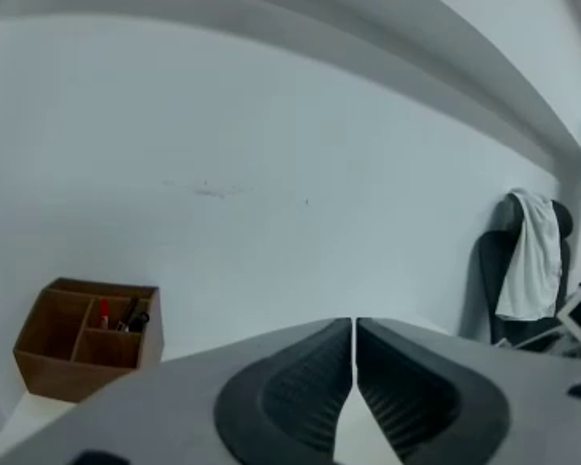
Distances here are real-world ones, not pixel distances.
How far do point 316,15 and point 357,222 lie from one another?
461 millimetres

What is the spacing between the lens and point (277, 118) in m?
0.413

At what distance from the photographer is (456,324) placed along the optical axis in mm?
686

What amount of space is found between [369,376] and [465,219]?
713mm

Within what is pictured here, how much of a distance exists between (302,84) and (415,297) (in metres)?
0.598

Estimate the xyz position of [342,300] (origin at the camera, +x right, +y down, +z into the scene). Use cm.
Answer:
(11.1, 15.5, 52.5)

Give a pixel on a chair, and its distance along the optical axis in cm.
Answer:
(494, 264), 59.8 cm

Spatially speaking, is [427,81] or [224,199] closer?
[224,199]

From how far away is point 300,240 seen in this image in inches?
18.59

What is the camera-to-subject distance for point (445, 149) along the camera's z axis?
1.740 feet

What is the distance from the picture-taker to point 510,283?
0.553m

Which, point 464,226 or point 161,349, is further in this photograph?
point 464,226

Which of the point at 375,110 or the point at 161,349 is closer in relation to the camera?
the point at 161,349

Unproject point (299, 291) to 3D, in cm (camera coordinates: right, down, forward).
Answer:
(1.6, 12.0, 49.2)

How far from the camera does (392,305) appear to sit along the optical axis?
57.4cm

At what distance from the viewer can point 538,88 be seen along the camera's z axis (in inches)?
15.83

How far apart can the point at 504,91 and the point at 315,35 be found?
0.652 meters

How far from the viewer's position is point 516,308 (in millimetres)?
531
